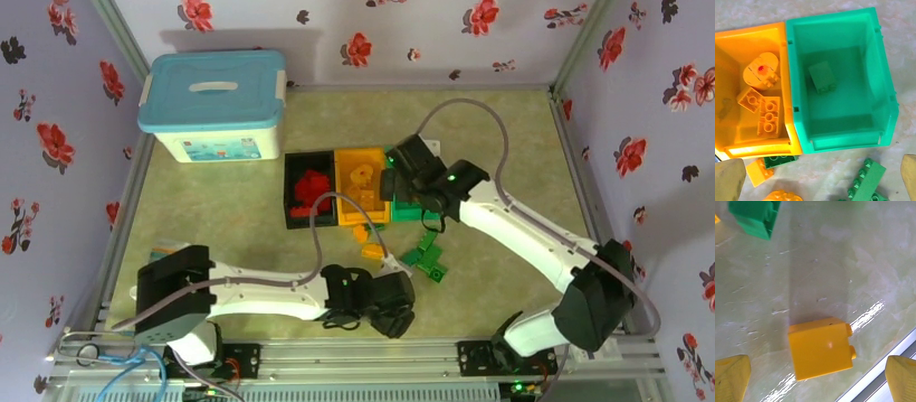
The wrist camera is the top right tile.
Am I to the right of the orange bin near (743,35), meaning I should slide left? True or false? True
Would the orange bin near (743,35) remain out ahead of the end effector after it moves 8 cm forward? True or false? True
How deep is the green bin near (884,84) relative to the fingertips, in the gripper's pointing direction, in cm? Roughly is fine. 11 cm
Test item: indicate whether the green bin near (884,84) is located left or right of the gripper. Right
